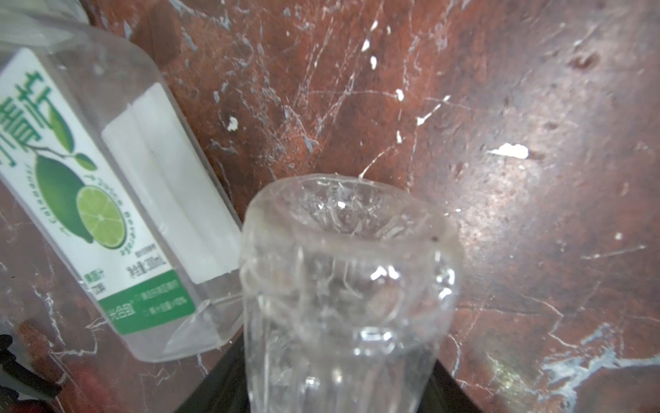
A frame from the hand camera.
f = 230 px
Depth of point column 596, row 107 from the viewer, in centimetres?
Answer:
7.5 centimetres
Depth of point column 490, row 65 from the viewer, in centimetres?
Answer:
7.8 centimetres
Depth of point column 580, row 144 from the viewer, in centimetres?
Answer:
7.9 centimetres
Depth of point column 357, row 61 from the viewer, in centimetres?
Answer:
8.7 centimetres
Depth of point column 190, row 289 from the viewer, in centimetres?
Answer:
8.5 centimetres
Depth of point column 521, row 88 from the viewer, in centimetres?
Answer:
7.8 centimetres
